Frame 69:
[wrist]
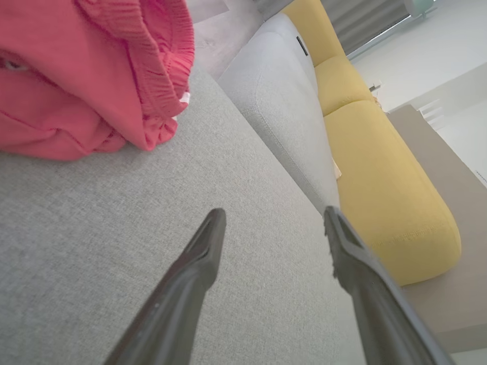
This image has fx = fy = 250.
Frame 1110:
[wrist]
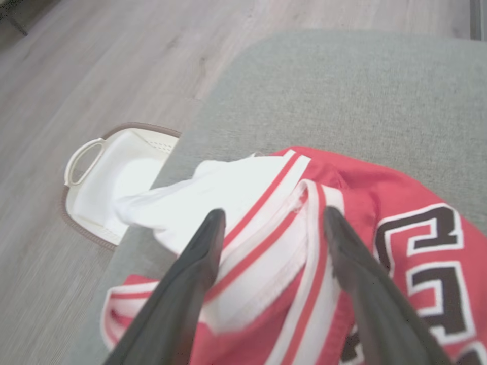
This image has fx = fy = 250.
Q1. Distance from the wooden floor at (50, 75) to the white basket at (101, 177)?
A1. 76cm

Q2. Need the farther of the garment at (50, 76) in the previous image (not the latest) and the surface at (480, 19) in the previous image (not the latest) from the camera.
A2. The surface at (480, 19) in the previous image (not the latest)

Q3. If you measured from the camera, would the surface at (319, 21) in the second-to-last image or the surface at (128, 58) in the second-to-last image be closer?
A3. The surface at (128, 58) in the second-to-last image

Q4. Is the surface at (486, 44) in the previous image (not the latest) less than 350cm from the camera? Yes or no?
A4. Yes

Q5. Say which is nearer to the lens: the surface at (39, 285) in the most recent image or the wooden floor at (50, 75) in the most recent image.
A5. The surface at (39, 285) in the most recent image

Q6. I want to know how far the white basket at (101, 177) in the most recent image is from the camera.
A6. 57cm

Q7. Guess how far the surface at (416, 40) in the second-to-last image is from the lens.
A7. 234cm

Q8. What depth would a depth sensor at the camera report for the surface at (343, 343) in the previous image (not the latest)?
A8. 34cm

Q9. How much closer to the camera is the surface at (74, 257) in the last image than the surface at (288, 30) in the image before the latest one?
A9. 115cm

